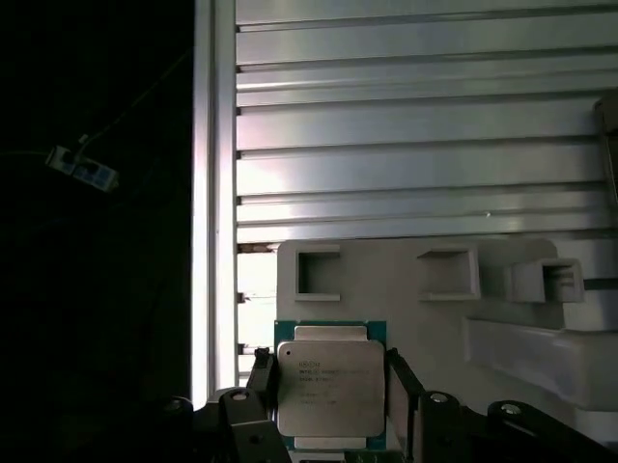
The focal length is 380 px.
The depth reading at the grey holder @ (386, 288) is 29.4 cm.
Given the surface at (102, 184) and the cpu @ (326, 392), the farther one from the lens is the surface at (102, 184).
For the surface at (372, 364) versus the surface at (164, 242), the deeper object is the surface at (164, 242).
